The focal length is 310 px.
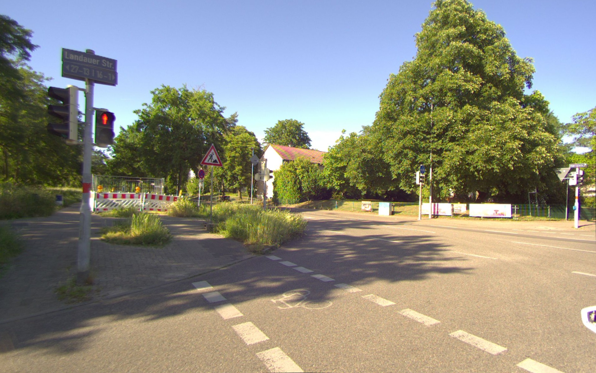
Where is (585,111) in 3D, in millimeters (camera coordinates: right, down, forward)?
(31240, -8091, 33435)

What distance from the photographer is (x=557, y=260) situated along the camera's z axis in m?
7.28

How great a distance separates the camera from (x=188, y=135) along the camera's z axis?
25.8 m

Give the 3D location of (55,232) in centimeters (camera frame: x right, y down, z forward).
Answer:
(-644, 110, 805)

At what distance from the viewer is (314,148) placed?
61861mm

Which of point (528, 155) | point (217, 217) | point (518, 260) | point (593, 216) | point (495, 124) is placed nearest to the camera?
point (518, 260)

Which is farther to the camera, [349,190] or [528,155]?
[349,190]

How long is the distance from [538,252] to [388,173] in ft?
62.8

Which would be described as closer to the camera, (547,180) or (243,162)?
(547,180)

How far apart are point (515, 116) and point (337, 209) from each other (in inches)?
603

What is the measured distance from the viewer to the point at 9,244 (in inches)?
243

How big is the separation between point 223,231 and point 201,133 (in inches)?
764

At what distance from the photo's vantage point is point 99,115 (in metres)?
5.09

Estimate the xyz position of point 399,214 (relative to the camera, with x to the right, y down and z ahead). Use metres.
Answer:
(7.45, 1.88, 22.87)

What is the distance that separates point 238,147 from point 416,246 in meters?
49.8

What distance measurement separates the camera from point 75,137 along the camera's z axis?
5046 mm

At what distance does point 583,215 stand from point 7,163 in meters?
61.8

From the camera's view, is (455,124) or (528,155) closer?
(528,155)

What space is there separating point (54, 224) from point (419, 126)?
21.6 meters

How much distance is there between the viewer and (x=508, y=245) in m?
9.43

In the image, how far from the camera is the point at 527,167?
18.7 meters

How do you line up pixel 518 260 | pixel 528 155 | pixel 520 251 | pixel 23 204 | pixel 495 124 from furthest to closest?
pixel 495 124 > pixel 528 155 > pixel 23 204 > pixel 520 251 > pixel 518 260

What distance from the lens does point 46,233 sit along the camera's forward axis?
774 cm
